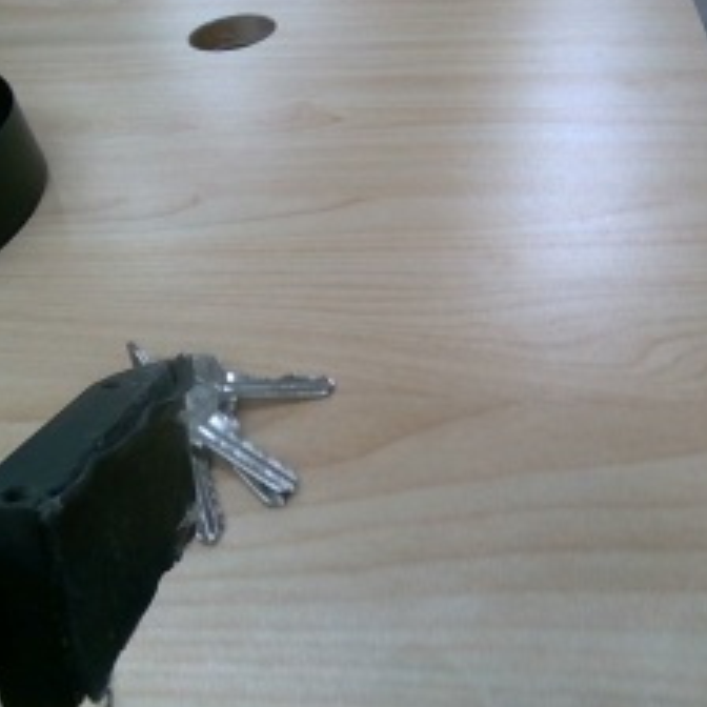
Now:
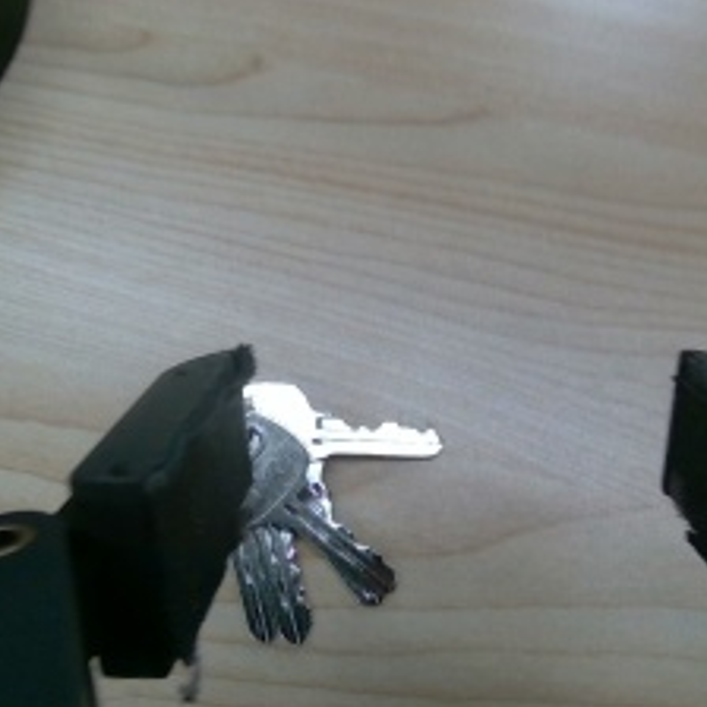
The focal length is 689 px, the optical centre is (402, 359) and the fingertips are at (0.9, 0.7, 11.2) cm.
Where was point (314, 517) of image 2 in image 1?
[228, 449]
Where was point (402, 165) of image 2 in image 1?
[299, 234]
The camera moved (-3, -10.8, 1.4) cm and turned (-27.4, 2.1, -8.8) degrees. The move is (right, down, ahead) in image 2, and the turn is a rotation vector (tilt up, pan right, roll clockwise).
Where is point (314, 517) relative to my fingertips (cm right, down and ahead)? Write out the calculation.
In image 1: (228, 449)
Lens distortion: small
Corrected for the turn = (228, 449) rotated by (27.4, -2.1, 8.8) degrees = (203, 76)
Disparity in y = 76 - 517 = -441 px
Pixels from centre = 76 - 359 = -283 px
Depth = (focal length × move down - pixels from centre × move ahead) / disparity = (689 × (-10.8) - (-283) × 1.4) / (-441) = (-7441.2 - (-396.2)) / (-441) = -7045 / (-441) = 16.0 cm
Right of the camera = (x - centre x) × depth / focal length = (314 - 402) × 16.0 / 689 = -2.0 cm
Down from the camera = (y - centre y) × depth / focal length = (517 - 359) × 16.0 / 689 = 3.7 cm
From the fingertips = (right, down, depth) - fingertips = (-2.0, 3.7, 16.0) - (0.9, 0.7, 11.2) = (-2.9, 3.0, 4.8) cm
Would closing now pinch that exact spot? no
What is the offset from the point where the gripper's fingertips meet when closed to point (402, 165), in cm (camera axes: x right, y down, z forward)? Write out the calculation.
In image 1: (299, 234)
Lens distortion: small
Corrected for the turn = (299, 234) rotated by (27.4, -2.1, 8.8) degrees = (299, -197)
Disparity in y = -197 - 165 = -362 px
Pixels from centre = -197 - 359 = -556 px
Depth = (focal length × move down - pixels from centre × move ahead) / disparity = (689 × (-10.8) - (-556) × 1.4) / (-362) = (-7441.2 - (-778.4)) / (-362) = -6662.8 / (-362) = 18.4 cm
Right of the camera = (x - centre x) × depth / focal length = (402 - 402) × 18.4 / 689 = 0.0 cm
Down from the camera = (y - centre y) × depth / focal length = (165 - 359) × 18.4 / 689 = -5.2 cm
From the fingertips = (right, down, depth) - fingertips = (0.0, -5.2, 18.4) - (0.9, 0.7, 11.2) = (-0.9, -5.9, 7.2) cm
Would closing now pinch that exact spot? no
